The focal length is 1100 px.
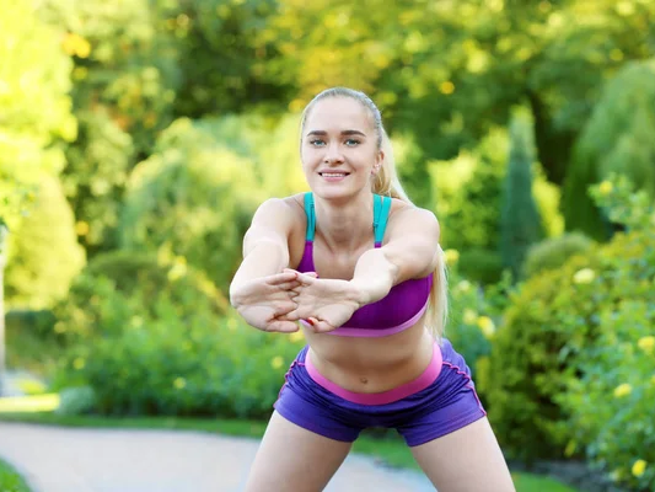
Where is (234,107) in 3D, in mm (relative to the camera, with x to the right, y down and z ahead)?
(-2387, -3533, 28230)

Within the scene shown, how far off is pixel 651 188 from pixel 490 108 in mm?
8742

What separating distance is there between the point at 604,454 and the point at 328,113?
3.36 m

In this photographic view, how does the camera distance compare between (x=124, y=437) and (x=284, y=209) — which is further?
(x=124, y=437)

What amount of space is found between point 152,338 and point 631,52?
16.7m

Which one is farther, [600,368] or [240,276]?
[600,368]

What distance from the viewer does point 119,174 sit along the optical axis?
25083 millimetres

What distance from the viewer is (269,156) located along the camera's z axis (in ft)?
61.2

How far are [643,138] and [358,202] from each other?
1485 centimetres

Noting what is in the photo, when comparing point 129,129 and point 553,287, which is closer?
point 553,287

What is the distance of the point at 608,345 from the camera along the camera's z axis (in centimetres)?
593

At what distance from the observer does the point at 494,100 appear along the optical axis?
24.4 m

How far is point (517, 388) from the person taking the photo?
6750 millimetres

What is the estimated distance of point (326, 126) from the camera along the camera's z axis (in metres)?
2.84

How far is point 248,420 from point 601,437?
14.8 ft

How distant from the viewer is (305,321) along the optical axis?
8.40 feet

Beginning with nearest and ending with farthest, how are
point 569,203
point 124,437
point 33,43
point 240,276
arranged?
point 240,276
point 124,437
point 33,43
point 569,203

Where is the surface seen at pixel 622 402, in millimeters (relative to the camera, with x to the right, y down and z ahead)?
(1451, 771, 5415)

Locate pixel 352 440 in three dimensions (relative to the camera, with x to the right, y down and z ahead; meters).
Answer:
(0.07, 0.58, 3.29)

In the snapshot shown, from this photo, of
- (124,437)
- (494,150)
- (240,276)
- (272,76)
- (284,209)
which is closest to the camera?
(240,276)

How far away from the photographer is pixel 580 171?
18.3 meters

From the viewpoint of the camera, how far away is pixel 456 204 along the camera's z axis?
71.3ft

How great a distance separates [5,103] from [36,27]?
2390 mm
